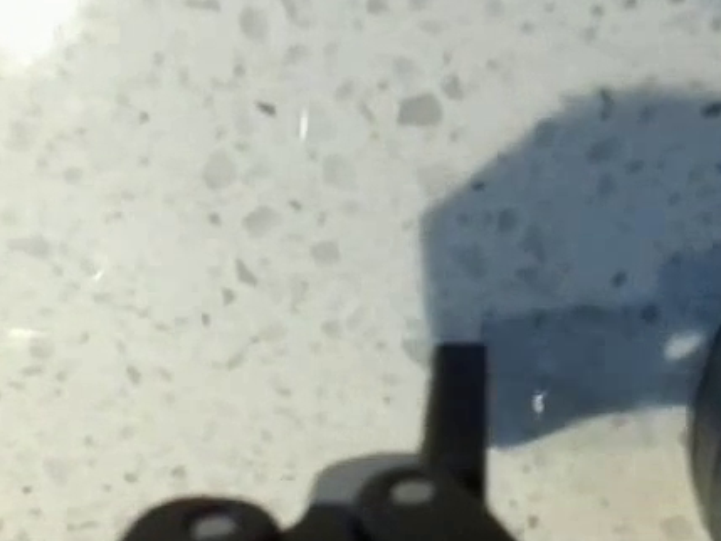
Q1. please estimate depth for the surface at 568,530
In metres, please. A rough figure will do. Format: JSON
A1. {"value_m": 0.18}

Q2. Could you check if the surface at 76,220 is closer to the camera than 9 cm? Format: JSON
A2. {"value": false}

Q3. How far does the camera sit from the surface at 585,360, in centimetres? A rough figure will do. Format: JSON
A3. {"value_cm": 17}

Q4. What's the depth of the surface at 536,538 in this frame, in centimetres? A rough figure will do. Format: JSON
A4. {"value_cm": 18}

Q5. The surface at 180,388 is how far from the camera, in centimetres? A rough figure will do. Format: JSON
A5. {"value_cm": 17}

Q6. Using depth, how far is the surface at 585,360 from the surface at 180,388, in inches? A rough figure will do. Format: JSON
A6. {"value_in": 2}

